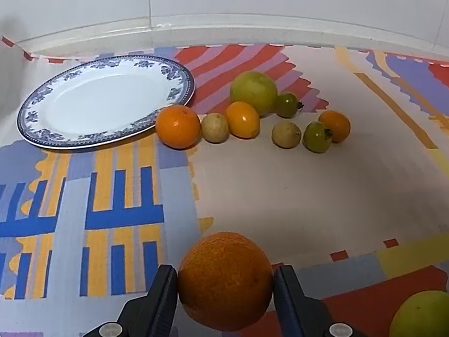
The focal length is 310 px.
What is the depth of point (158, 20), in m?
0.413
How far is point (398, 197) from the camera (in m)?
0.254
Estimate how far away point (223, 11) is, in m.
0.422
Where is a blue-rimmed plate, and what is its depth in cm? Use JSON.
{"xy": [102, 100], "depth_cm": 33.9}
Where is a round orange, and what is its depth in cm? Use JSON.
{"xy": [243, 118], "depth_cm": 28.2}
